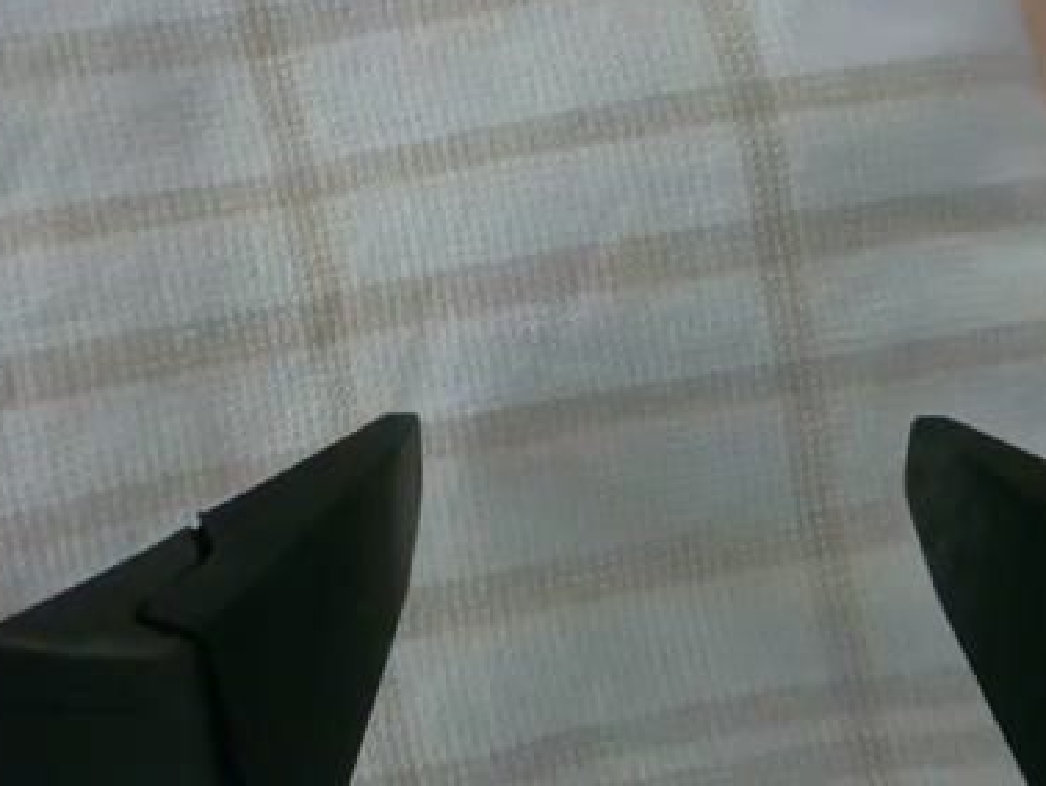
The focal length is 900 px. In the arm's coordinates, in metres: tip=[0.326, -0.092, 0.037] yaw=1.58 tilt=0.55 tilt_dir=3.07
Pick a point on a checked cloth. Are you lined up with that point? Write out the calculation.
Checked cloth: pixel (441, 150)
Where the gripper would land: (659, 455)
Error right in the image ~ -0.030 m
Error up in the image ~ 0.040 m
Image right, in the arm's axes = (cos(yaw), sin(yaw)) = (cos(1.58), sin(1.58)) = (-0.009, 1.000)
Image up, in the arm's axes = (-sin(yaw), cos(yaw)) = (-1.000, -0.009)
Move = error right * image right + error up * image up = -0.030 * (-0.009, 1.000) + 0.040 * (-1.000, -0.009) = (-0.040, -0.030) m
Target = tip + move = (0.326, -0.092) + (-0.040, -0.030) = (0.286, -0.122) m
Distance to move = sqrt((-0.040)**2 + (-0.030)**2) = 0.050 m
Lined up (within 0.02 m)? 0.050 >= 0.02, so no
